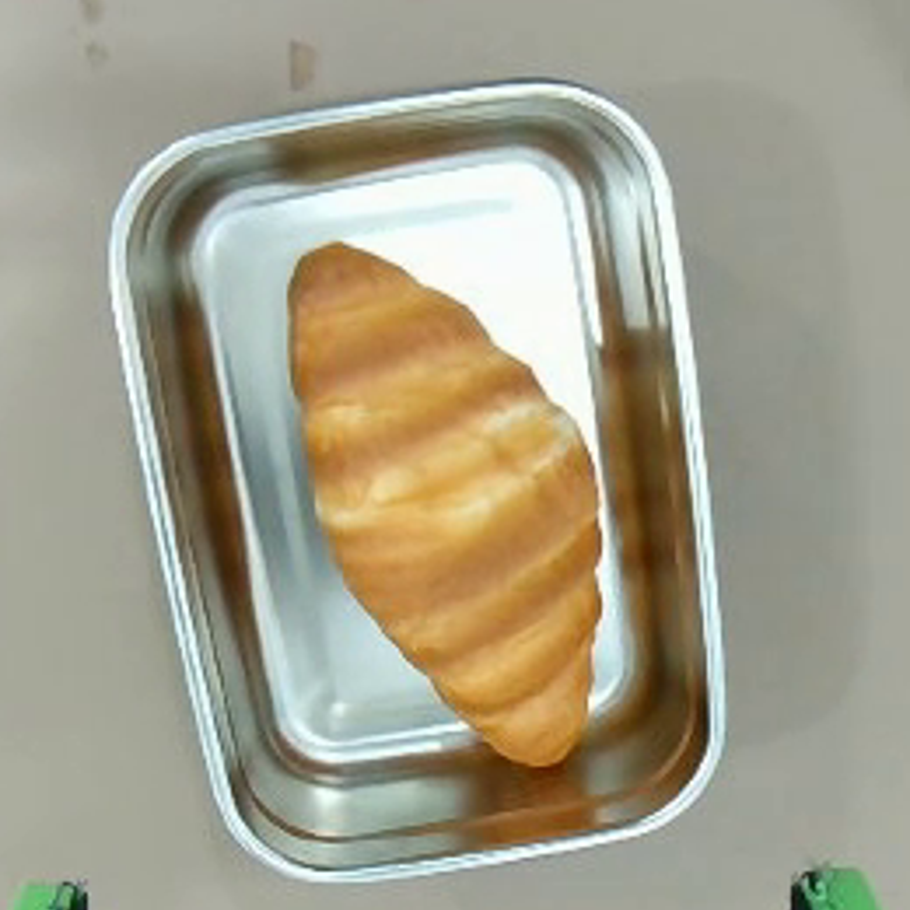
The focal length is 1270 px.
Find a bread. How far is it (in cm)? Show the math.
Position in the image: (456, 498)
Edges: (289, 303), (589, 658)
Span in the image = sqrt((589 - 289)^2 + (658 - 303)^2) = 465 px
True span: about 11.8 cm
Distance from the camera = focal length * true span / span in the image = 1270 * 11.8 / 465 = 32.2 cm
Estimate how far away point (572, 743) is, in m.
0.34
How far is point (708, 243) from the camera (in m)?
0.33
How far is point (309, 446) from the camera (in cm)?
31.1
